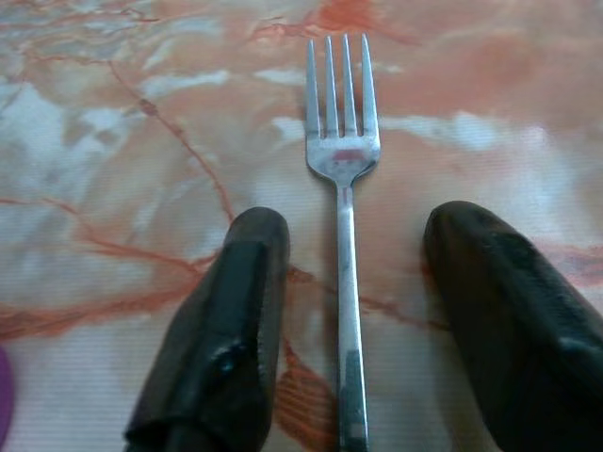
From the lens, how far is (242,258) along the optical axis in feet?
0.258

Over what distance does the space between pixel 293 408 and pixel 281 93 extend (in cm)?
11.0

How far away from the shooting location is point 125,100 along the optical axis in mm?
158

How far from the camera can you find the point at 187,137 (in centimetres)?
14.1

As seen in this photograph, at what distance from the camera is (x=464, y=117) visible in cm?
12.7

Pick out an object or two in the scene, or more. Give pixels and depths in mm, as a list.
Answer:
- fork (344,236): 105 mm

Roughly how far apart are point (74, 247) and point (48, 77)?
104mm

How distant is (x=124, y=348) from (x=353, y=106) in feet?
0.343

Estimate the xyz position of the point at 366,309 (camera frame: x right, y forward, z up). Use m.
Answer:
(0.017, 0.097, -0.022)

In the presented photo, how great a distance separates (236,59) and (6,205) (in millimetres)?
105

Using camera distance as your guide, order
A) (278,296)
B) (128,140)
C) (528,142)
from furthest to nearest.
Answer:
(128,140) > (528,142) > (278,296)

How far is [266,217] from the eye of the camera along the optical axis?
0.102 meters

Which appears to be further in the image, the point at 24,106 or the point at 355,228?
the point at 24,106

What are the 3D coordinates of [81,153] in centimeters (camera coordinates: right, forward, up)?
(-8.4, 14.5, 2.7)

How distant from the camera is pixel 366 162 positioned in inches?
4.71

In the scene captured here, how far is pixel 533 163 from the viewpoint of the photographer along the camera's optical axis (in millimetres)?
114

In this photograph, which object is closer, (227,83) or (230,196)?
(230,196)

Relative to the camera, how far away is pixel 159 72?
166mm
